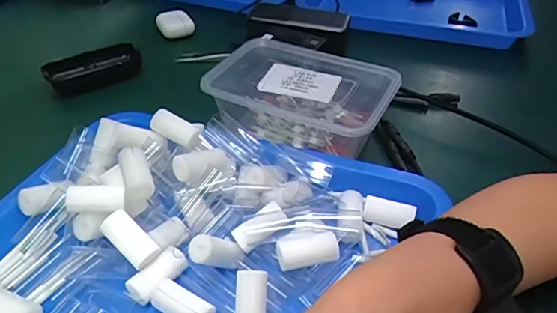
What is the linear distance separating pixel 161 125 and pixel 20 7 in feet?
1.621

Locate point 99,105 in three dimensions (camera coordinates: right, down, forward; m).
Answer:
(-0.207, -0.058, 0.529)

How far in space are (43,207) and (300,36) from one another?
1.119 feet

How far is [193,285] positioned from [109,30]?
1.588ft

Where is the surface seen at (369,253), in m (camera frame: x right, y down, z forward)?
(0.070, 0.075, 0.354)

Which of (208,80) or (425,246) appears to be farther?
(208,80)

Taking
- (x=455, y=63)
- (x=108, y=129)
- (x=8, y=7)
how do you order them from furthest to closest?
(x=8, y=7), (x=455, y=63), (x=108, y=129)

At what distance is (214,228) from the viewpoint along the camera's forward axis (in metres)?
0.360

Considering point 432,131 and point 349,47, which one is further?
point 349,47

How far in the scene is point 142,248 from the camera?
0.317 m

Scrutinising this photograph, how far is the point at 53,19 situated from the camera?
2.300 feet

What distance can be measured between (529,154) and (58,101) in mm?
503

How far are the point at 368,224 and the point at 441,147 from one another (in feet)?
0.496

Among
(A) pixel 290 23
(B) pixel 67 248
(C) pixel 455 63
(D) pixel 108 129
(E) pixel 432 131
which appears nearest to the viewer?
(B) pixel 67 248

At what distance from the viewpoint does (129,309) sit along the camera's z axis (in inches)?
12.00

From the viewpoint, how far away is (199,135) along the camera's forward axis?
15.15 inches

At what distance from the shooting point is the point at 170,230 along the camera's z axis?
329 mm

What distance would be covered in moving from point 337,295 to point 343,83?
10.35 inches

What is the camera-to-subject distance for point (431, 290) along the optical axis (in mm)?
233

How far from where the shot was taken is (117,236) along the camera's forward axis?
1.042ft

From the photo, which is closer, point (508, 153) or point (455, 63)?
point (508, 153)

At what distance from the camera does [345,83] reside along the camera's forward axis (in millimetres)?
436

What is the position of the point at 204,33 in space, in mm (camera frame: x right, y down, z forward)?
(-102, -170, 634)
